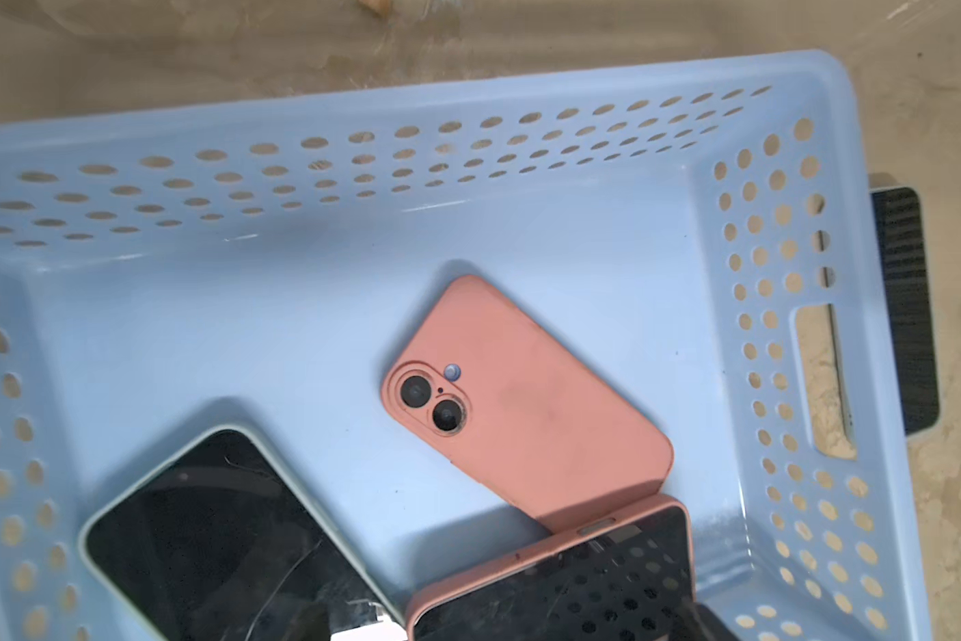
For a two-finger grasp, how wide is the pink phone at column 486, row 387? (Unit: inches) Tell me briefly.
The pink phone at column 486, row 387: about 2.8 inches.
What's the physical length of the pink phone at column 486, row 387? (Unit: inches) Tell me briefly.
Around 5.3 inches, longest side.
